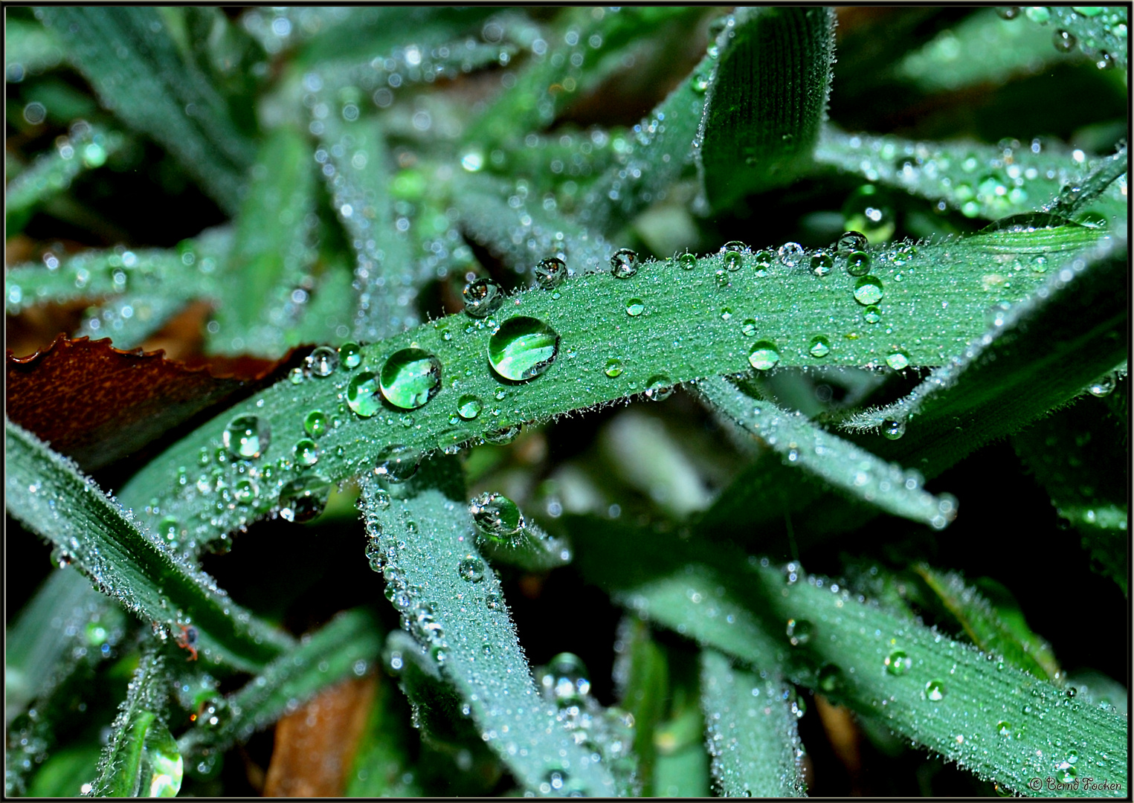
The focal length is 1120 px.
Q1. Width across the blade of grass with droplets at (x=591, y=356), please. In cm, please.
A1. 0.5 cm

Q2. How far from the blade of grass with droplets at (x=591, y=356) is the green grass blade at (x=127, y=556)?
A) 2.1 cm
B) 1.1 cm
A2. A

